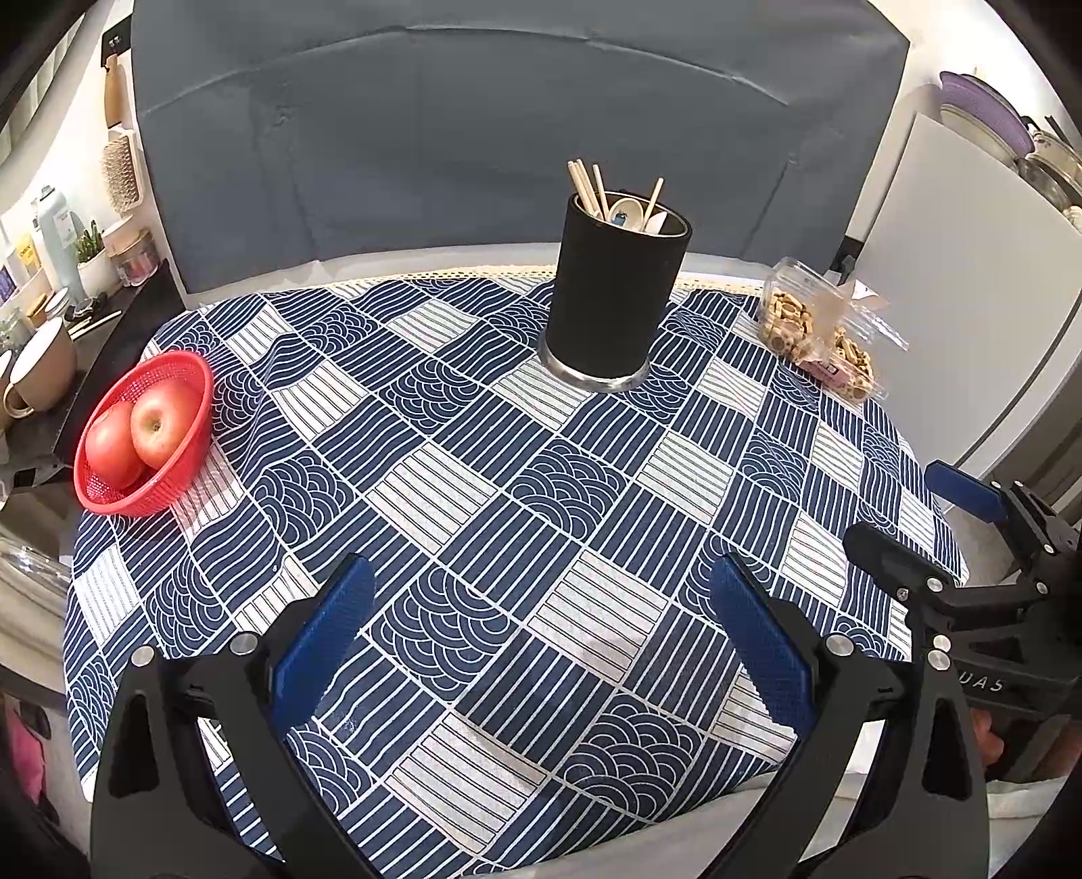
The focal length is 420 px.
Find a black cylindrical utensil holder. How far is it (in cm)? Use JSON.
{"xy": [613, 298], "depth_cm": 32.2}
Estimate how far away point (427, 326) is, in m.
0.425
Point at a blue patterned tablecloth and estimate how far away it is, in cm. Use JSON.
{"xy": [514, 514], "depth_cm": 30.4}
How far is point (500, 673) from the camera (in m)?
0.232
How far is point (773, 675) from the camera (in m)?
0.071
